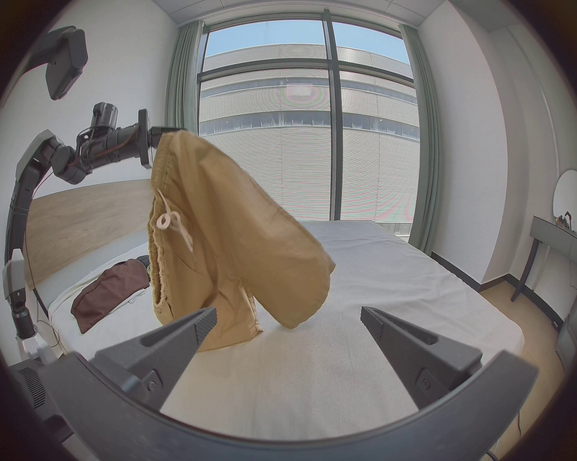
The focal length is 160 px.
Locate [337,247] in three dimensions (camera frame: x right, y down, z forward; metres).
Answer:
(0.275, 0.096, 0.854)

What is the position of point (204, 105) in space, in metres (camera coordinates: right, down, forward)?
(-0.873, -1.299, 1.220)

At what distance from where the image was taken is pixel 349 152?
1.307 meters

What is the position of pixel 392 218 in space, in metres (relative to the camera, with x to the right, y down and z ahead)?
(1.109, -0.126, 1.462)

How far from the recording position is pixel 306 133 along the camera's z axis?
1.338 m

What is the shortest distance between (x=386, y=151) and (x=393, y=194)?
0.443m

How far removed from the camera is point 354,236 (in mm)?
1019

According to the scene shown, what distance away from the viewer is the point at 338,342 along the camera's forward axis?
0.314m

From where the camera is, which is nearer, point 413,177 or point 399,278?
point 399,278

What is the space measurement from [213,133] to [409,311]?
189.8cm

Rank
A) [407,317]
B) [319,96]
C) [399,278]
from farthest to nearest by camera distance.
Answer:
[319,96]
[399,278]
[407,317]

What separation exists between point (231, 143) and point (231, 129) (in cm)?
14.0

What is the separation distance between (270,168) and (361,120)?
1.011m

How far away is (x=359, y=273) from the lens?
599mm

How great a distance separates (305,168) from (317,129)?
0.403 metres

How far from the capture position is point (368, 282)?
1.754 feet

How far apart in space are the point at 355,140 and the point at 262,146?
887 millimetres

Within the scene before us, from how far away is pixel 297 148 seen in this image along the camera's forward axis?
1377 millimetres

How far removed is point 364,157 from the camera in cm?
131.3

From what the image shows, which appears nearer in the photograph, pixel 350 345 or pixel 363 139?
pixel 350 345

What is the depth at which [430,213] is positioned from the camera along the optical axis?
1.242 metres

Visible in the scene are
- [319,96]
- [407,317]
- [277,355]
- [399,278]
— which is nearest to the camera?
[277,355]
